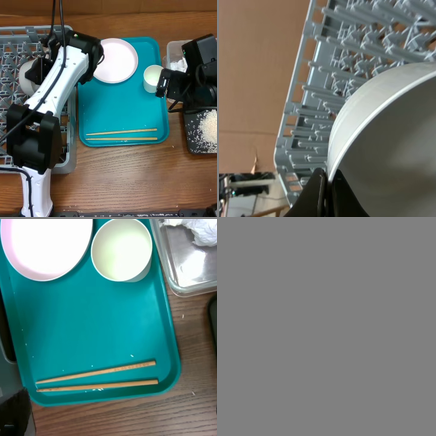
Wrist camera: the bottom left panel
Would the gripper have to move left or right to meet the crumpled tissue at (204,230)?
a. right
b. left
a
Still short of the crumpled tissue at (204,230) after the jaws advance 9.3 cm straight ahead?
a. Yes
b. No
a
